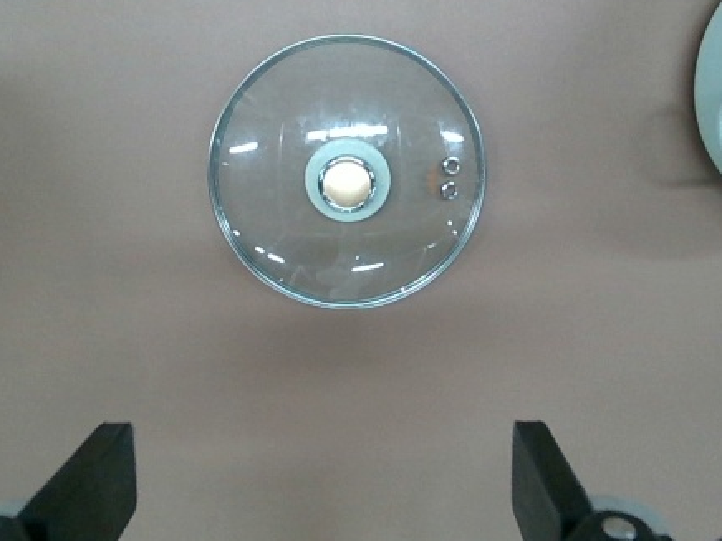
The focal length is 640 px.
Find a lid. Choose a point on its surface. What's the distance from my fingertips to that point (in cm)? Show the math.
Where the fingertips would meet: at (325, 436), depth ≈ 16.4 cm
Lid: at (348, 166), depth ≈ 52.0 cm
Forward = object depth − fingertip depth = 52.0 − 16.4 = 35.6 cm
Right of the fingertips ≈ -0.4 cm
Down from the fingertips ≈ -8.5 cm
Total distance = √(forward² + right² + down²) = √(35.6² + (-0.4)² + (-8.5)²) = 36.6 cm
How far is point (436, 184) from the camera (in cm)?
56.4
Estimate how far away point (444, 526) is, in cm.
61.5
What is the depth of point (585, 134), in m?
0.559
